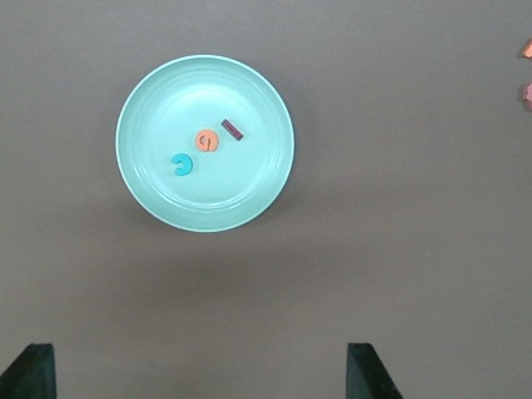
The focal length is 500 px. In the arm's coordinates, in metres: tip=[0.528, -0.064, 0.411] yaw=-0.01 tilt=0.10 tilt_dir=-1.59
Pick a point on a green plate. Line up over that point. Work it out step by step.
Green plate: at (192, 94)
Where the gripper would land: (224, 153)
Offset right in the image: about -0.036 m
Offset up in the image: about 0.068 m
Image right, in the arm's axes = (cos(yaw), sin(yaw)) = (cos(-0.01), sin(-0.01)) = (1.000, -0.010)
Image up, in the arm's axes = (-sin(yaw), cos(yaw)) = (0.010, 1.000)
Move = offset right * image right + offset up * image up = -0.036 * (1.000, -0.010) + 0.068 * (0.010, 1.000) = (-0.035, 0.068) m
New position = tip + move = (0.528, -0.064) + (-0.035, 0.068) = (0.493, 0.004) m
Length of the move = sqrt((-0.035)^2 + 0.068^2) = 0.076 m
Lined up before the move (within 0.02 m)? 0.076 >= 0.02, so no
